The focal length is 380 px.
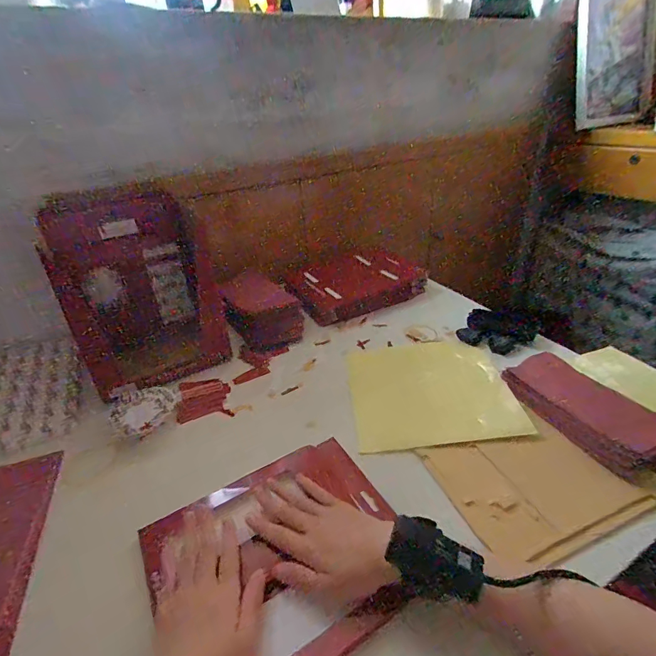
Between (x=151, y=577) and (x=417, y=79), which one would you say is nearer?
(x=151, y=577)

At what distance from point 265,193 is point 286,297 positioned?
22.5 centimetres

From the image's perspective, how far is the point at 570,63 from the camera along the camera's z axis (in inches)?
43.30

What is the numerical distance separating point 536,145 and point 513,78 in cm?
19.9

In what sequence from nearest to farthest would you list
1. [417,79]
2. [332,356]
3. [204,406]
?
[204,406] < [332,356] < [417,79]

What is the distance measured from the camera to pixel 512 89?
1.11 metres

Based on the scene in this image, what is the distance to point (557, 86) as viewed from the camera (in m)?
1.13

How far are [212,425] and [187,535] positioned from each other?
0.16 meters

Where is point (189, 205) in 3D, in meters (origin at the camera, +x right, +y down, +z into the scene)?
(-0.250, -0.220, 0.688)

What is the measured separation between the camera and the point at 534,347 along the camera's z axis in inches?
25.22

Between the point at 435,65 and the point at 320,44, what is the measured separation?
0.34 m

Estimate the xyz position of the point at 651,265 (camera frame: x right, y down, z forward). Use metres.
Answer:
(1.005, -0.194, 1.191)

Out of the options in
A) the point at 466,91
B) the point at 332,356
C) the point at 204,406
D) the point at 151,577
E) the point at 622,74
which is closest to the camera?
the point at 151,577

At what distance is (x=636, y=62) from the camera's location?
3.886 feet

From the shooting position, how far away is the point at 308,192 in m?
0.81

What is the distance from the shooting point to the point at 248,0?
915 millimetres

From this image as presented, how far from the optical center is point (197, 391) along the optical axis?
0.58m

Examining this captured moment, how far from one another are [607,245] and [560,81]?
0.53 m

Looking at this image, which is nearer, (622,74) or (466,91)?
(466,91)

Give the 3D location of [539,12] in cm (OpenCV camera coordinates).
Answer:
(59.2, -88.5, 107.4)

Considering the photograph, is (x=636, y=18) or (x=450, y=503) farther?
(x=636, y=18)

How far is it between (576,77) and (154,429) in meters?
1.42

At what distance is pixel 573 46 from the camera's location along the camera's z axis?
1093 millimetres
